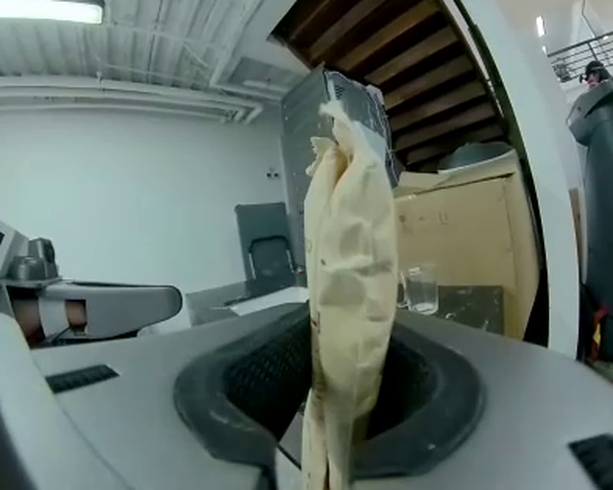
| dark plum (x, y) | Not in view |
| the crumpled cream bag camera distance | 7.5 cm |
